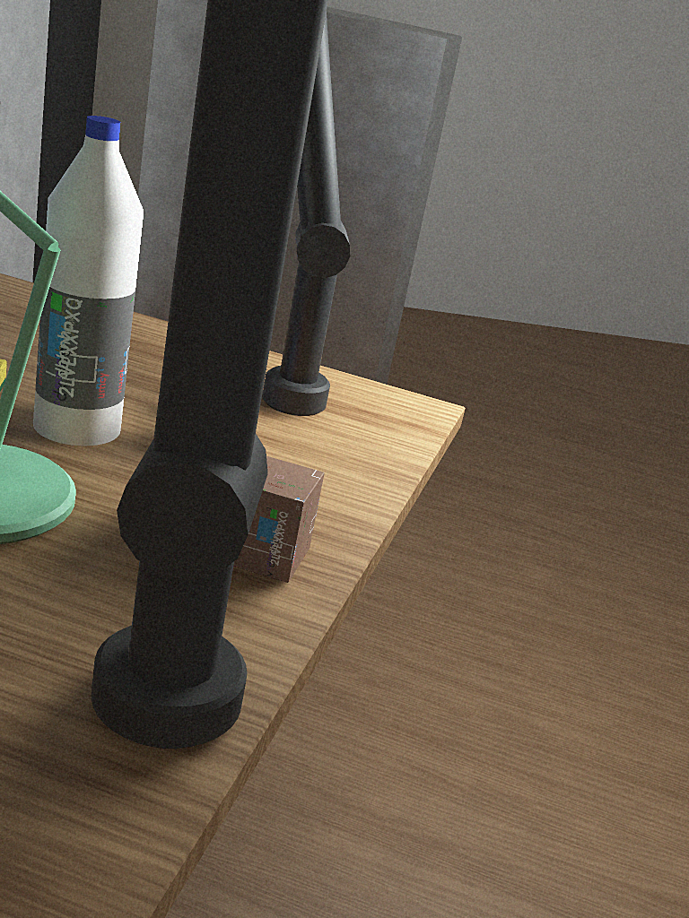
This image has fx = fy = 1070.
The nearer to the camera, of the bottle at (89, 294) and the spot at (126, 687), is the spot at (126, 687).
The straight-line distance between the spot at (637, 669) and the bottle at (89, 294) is 1381 millimeters.
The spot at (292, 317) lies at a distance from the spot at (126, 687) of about 604 millimeters.
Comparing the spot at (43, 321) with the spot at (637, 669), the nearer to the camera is the spot at (43, 321).
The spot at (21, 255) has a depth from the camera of 2709 millimeters.
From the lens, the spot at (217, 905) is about 1343 millimeters away.
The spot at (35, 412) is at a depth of 1080 millimeters.
